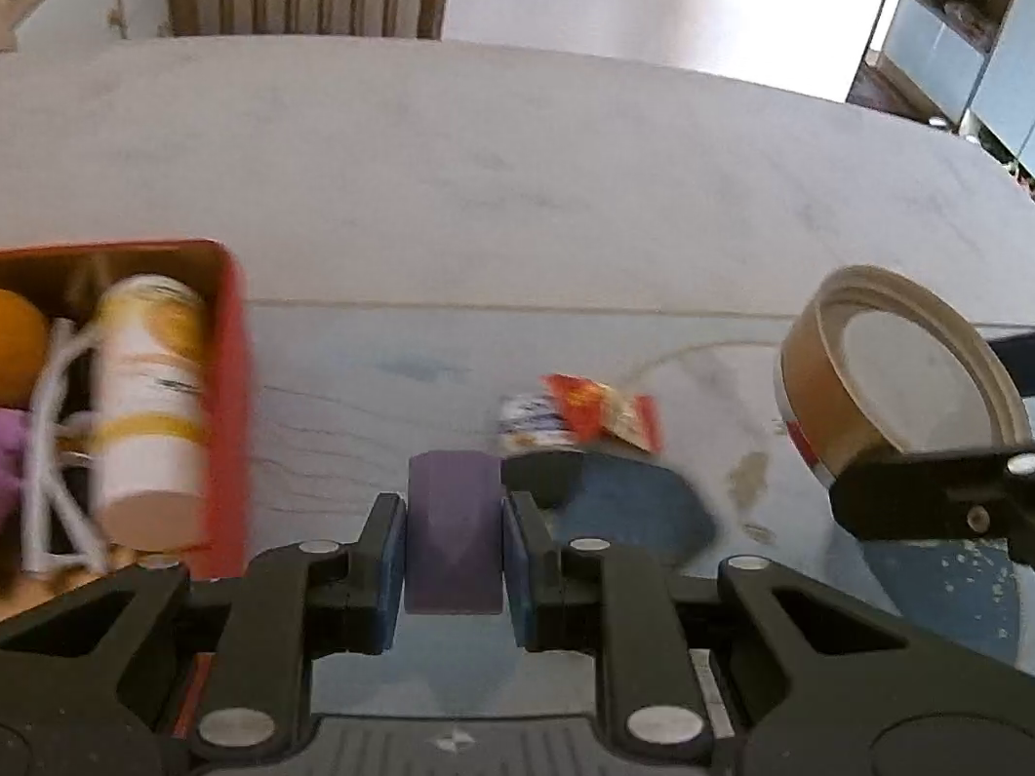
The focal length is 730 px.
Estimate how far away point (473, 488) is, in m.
0.14
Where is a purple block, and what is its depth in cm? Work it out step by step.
Position in the image: (457, 486)
Opposite edges: (454, 451), (454, 613)
Apparent size = 613 - 451 = 162 px
Physical size ≈ 3.2 cm
Depth = focal length * physical size / apparent size = 730 * 3.2 / 162 = 14.4 cm
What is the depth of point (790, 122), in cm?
54.2
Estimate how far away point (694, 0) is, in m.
1.15
